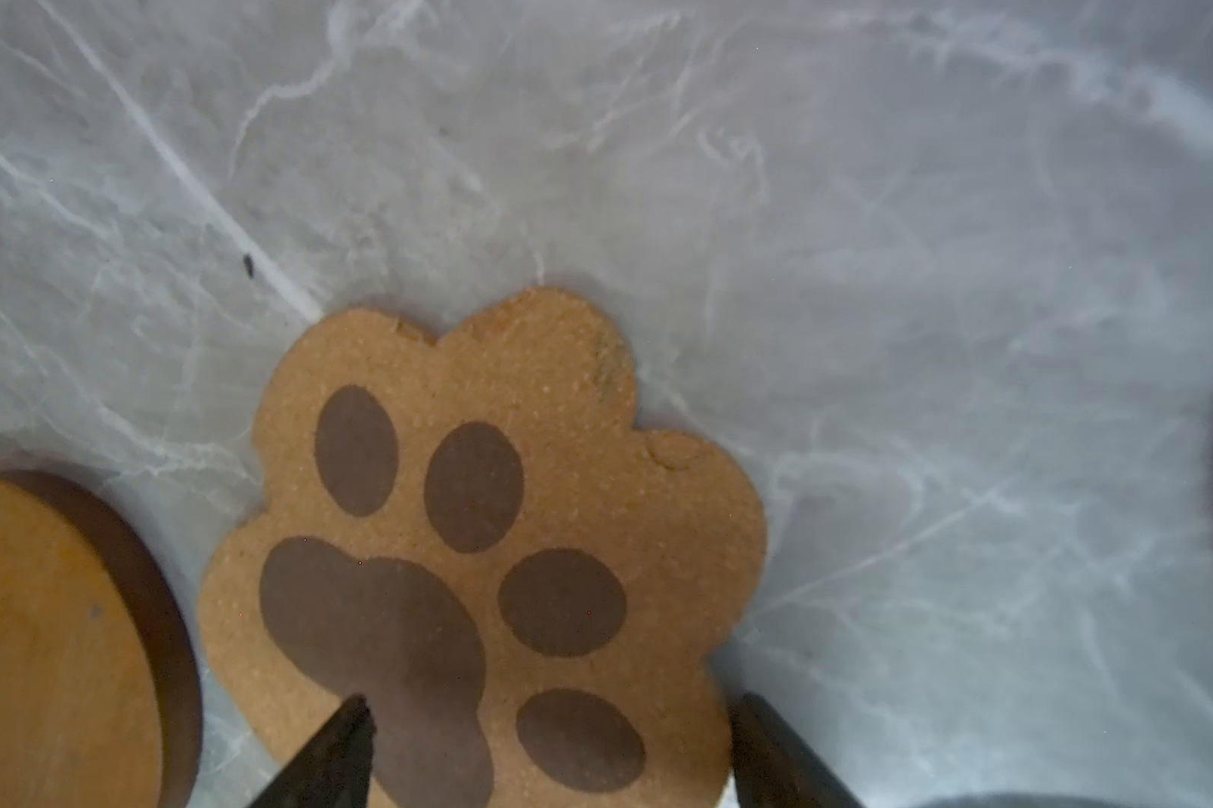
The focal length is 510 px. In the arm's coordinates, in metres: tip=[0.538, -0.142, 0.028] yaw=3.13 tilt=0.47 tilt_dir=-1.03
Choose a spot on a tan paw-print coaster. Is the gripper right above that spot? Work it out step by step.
Tan paw-print coaster: at (481, 573)
Going straight down, the gripper lands at: (557, 709)
Offset right in the picture ~ -0.016 m
Offset up in the picture ~ 0.025 m
Picture right, in the arm's axes = (cos(yaw), sin(yaw)) = (cos(3.13), sin(3.13)) = (-1.000, 0.012)
Picture up, in the arm's axes = (-sin(yaw), cos(yaw)) = (-0.012, -1.000)
Move = offset right * picture right + offset up * picture up = -0.016 * (-1.000, 0.012) + 0.025 * (-0.012, -1.000) = (0.016, -0.025) m
Target = tip + move = (0.538, -0.142) + (0.016, -0.025) = (0.554, -0.167) m
Length of the move = sqrt(0.016**2 + (-0.025)**2) = 0.030 m
Lined up (within 0.02 m)? 0.030 >= 0.02, so no
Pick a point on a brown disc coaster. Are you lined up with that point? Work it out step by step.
Brown disc coaster: at (17, 683)
Going straight down, the gripper lands at: (557, 709)
Offset right in the picture ~ -0.144 m
Offset up in the picture ~ -0.012 m (measured parallel to the ground, though from here the point appears above the landing spot)
Picture right, in the arm's axes = (cos(yaw), sin(yaw)) = (cos(3.13), sin(3.13)) = (-1.000, 0.012)
Picture up, in the arm's axes = (-sin(yaw), cos(yaw)) = (-0.012, -1.000)
Move = offset right * picture right + offset up * picture up = -0.144 * (-1.000, 0.012) + (-0.012) * (-0.012, -1.000) = (0.144, 0.010) m
Target = tip + move = (0.538, -0.142) + (0.144, 0.010) = (0.682, -0.132) m
Length of the move = sqrt(0.144**2 + 0.010**2) = 0.144 m
Lined up (within 0.02 m)? 0.144 >= 0.02, so no
